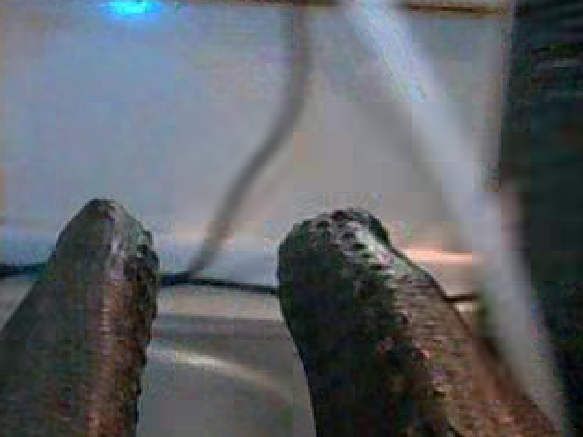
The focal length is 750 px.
How far away from the viewer does the spot at column 312, row 384 sit?
A) 2.1 centimeters B) 5.5 centimeters C) 9.0 centimeters D) 3.4 centimeters
C) 9.0 centimeters
How far back from the lens is the spot at column 541, row 166?
A) 48.7 centimeters B) 31.8 centimeters C) 74.5 centimeters
B) 31.8 centimeters
Need to know if the spot at column 346, row 224 is further from the camera than the spot at column 452, row 344.
A) Yes B) No
A) Yes
Of the two, the spot at column 214, row 292 and the spot at column 446, row 423, which is closest to the camera?
A) the spot at column 214, row 292 B) the spot at column 446, row 423
B) the spot at column 446, row 423
How far from the camera would you say the spot at column 266, row 25 is?
A) 45.3 centimeters B) 70.1 centimeters C) 18.9 centimeters D) 29.3 centimeters
A) 45.3 centimeters
